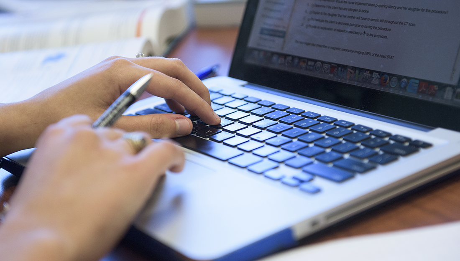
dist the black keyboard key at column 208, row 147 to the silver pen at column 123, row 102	88 millimetres.
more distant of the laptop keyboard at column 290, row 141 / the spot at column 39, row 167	The laptop keyboard at column 290, row 141.
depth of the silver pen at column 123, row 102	395 millimetres.
